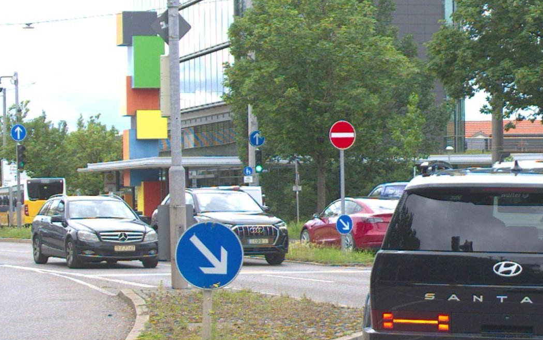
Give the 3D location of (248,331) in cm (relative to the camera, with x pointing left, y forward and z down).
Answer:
(25, 1872, 170)

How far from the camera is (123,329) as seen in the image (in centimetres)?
2006

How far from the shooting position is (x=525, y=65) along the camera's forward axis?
4464 centimetres

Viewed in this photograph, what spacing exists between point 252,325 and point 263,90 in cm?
3976

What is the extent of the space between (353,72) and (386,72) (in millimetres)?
1152

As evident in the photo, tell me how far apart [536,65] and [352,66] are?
15.5 m

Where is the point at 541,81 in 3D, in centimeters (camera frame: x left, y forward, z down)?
(-646, 4227, -211)

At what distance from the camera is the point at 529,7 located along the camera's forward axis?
4303 centimetres

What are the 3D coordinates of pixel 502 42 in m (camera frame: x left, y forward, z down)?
(-5.78, 44.14, -3.15)

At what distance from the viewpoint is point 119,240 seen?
1350 inches

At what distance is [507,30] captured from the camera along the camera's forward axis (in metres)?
44.8

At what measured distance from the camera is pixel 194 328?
18807 mm

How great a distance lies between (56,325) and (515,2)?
981 inches

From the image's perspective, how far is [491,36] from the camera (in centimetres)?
4380

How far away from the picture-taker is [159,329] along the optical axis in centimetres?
1899

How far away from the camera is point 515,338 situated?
9.76 metres

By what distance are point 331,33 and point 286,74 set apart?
7.22 feet
